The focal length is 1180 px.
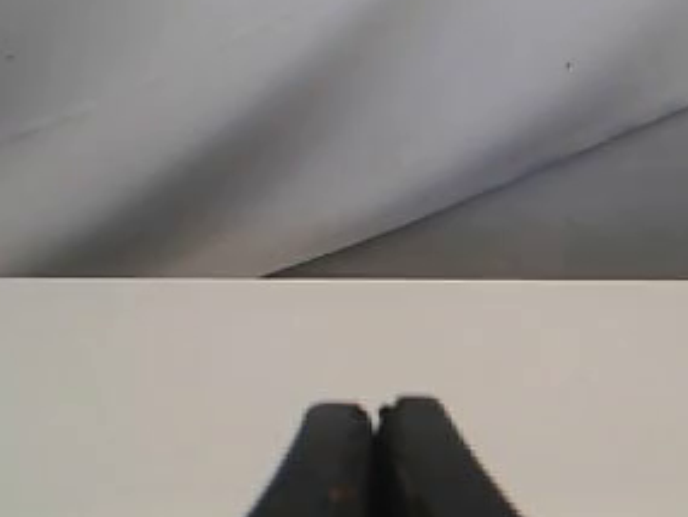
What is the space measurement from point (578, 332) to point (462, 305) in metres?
0.069

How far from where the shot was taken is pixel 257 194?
0.965 metres

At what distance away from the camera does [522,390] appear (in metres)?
0.594

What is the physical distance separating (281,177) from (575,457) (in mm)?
474

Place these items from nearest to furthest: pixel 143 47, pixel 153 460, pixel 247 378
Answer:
pixel 153 460, pixel 247 378, pixel 143 47

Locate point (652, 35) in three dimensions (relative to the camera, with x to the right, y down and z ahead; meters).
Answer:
(0.242, -0.175, 0.922)

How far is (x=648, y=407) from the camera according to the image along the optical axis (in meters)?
0.579

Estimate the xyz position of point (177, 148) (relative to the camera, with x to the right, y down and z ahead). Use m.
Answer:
(-0.133, -0.088, 0.946)

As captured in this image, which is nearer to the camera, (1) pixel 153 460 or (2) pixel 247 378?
(1) pixel 153 460

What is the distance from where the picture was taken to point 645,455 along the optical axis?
0.542 meters

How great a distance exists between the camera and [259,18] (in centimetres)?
90.7

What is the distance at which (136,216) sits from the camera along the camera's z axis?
968mm

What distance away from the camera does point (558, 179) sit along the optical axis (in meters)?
0.969

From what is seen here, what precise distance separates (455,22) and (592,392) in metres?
0.409

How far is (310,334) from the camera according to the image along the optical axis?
649 millimetres

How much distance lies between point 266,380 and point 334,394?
0.038m

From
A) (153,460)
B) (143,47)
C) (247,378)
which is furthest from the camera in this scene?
(143,47)

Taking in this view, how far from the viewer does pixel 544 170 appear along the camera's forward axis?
96.4 cm

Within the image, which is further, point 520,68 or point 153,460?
point 520,68

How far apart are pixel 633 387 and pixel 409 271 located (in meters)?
0.420

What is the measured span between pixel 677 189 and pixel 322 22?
0.325m

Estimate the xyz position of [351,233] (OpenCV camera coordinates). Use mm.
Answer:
(6, -21, 983)

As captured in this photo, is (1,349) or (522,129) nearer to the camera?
(1,349)
